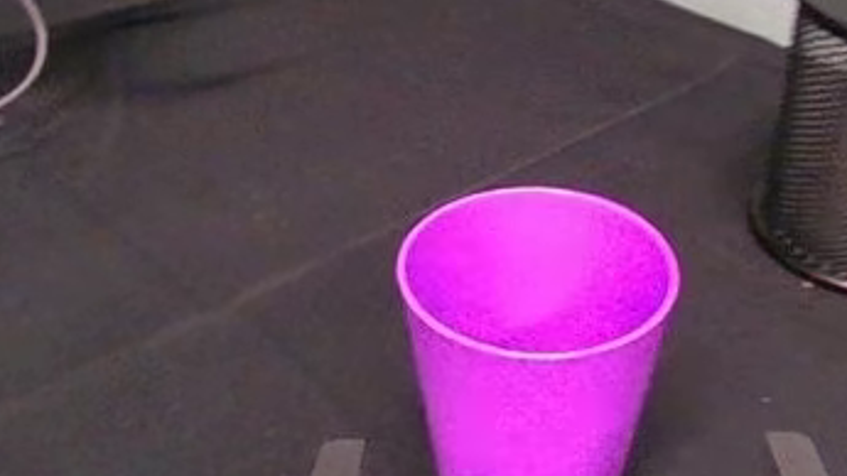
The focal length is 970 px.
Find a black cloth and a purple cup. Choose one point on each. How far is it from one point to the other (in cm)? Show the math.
Black cloth: at (40, 357), depth ≈ 30.8 cm
Purple cup: at (536, 288), depth ≈ 26.2 cm
Offset in the image plane ≈ 15.9 cm
Depth offset = 30.8 − 26.2 = 4.6 cm
Distance = √(offset in the image plane² + depth offset²) = √(15.9² + 4.6²) = 16.6 cm
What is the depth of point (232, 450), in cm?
27.8
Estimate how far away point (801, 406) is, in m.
0.296
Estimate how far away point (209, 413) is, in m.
0.290
